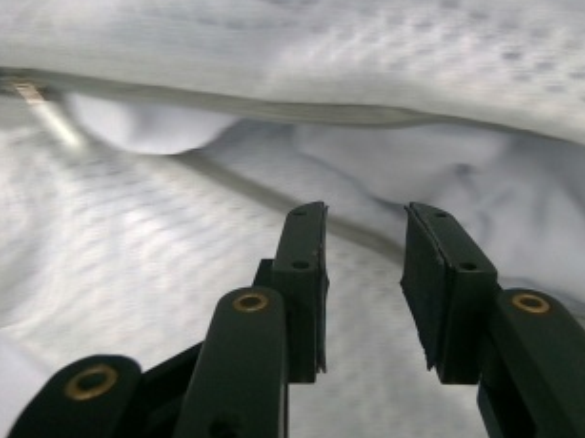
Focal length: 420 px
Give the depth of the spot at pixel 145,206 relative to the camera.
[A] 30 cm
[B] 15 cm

B

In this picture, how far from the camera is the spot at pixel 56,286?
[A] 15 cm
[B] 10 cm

A

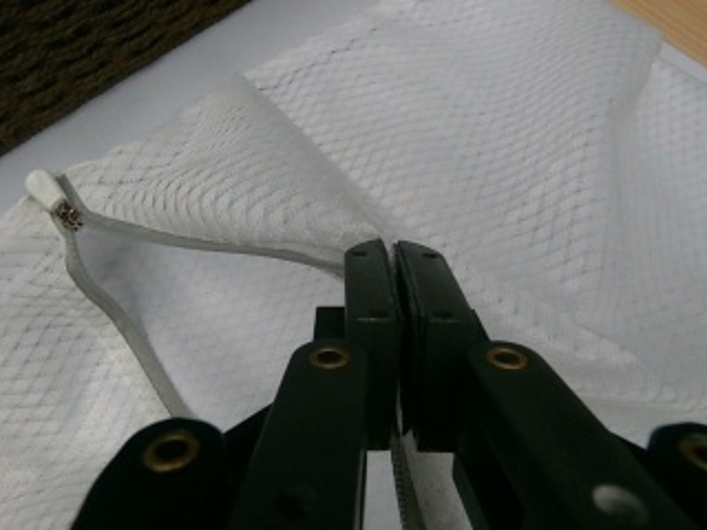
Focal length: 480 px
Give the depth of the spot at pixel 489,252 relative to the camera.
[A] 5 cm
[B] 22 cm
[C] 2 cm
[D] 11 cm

B

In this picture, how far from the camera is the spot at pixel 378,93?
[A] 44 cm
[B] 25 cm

B

